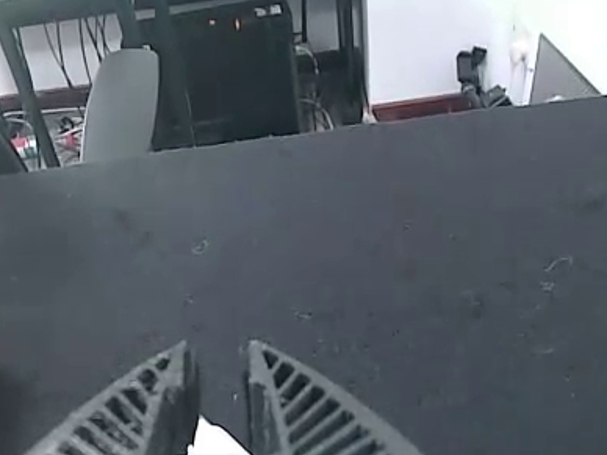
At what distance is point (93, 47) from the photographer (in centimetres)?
169.9

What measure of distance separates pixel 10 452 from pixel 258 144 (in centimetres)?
22.8

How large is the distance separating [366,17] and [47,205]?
1.141 m

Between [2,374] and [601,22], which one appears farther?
[601,22]

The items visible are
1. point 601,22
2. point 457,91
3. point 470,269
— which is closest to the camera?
point 470,269

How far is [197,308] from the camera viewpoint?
32.4cm

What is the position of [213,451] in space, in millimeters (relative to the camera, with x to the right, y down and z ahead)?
(-31, 78, 244)

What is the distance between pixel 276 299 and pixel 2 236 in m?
0.168

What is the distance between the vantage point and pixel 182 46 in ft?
4.664

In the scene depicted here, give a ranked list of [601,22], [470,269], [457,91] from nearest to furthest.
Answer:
1. [470,269]
2. [601,22]
3. [457,91]

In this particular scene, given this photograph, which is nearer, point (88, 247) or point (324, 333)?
point (324, 333)

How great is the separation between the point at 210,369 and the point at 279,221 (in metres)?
0.101

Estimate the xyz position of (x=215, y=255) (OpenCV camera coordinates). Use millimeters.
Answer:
(-44, 14, 353)

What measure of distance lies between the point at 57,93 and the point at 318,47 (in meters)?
0.683

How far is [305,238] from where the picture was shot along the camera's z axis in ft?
1.169

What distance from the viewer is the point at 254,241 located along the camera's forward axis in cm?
35.9

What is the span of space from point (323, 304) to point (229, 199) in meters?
0.099

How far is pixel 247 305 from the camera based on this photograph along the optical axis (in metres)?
0.323

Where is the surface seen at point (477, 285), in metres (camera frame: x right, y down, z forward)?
(0.077, 0.026, 0.321)

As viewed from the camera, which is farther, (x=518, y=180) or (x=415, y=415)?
(x=518, y=180)

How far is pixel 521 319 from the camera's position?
0.998 feet

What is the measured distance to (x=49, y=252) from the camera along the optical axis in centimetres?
36.9

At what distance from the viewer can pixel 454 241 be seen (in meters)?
0.346
